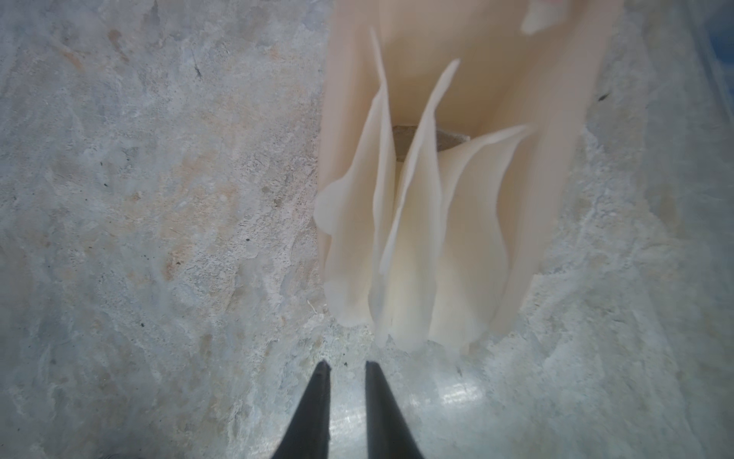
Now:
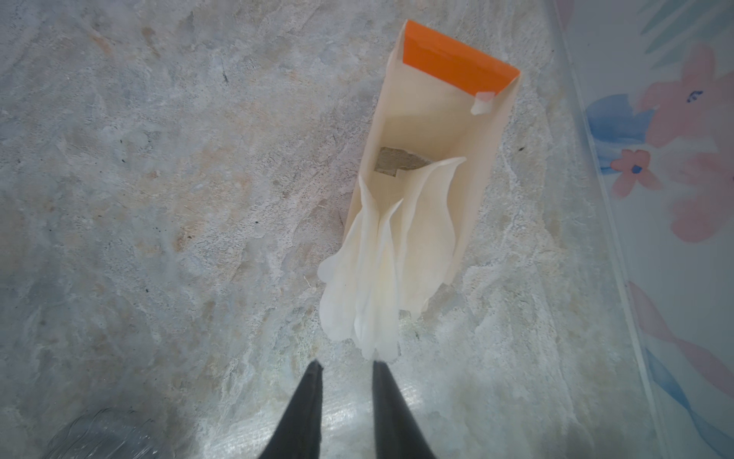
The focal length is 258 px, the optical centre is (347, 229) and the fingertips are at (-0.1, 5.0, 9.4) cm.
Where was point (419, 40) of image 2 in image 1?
out of view
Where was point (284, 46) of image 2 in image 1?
[261, 18]
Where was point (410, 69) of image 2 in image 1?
out of view
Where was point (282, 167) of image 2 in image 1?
[271, 170]
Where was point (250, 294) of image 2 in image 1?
[248, 325]
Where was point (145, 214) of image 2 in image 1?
[132, 241]
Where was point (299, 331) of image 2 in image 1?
[308, 367]
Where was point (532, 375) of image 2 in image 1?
[639, 426]
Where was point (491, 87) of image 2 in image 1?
out of view
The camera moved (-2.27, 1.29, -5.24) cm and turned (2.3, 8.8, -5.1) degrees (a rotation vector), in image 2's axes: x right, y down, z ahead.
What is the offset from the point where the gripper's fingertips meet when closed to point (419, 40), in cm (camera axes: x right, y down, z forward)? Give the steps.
Match in image 1: out of view, so can't triangulate
Estimated depth ≈ 11.1 cm
Right of the camera ≈ 3.1 cm
Down from the camera ≈ -7.6 cm
Offset = (right, down, depth) − fingertips = (3.1, -7.6, 11.1) − (-0.1, 5.0, 9.4) = (3.2, -12.6, 1.7) cm
Between the fingers? no
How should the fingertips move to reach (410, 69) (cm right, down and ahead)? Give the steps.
Match in image 1: out of view, so can't triangulate
Estimated depth ≈ 12.2 cm
Right of the camera ≈ 3.0 cm
Down from the camera ≈ -7.1 cm
Offset = (right, down, depth) − fingertips = (3.0, -7.1, 12.2) − (-0.1, 5.0, 9.4) = (3.1, -12.1, 2.8) cm
Between the fingers? no
